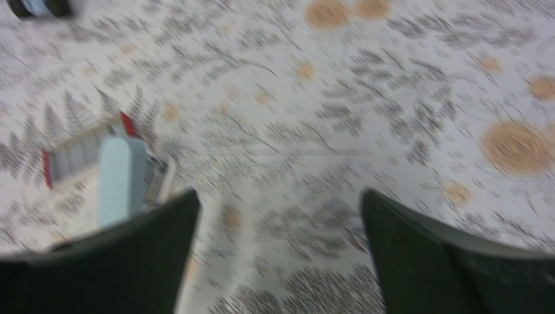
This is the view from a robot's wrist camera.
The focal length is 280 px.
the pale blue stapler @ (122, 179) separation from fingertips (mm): 93
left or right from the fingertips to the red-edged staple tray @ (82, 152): left
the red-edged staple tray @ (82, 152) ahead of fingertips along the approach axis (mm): 65
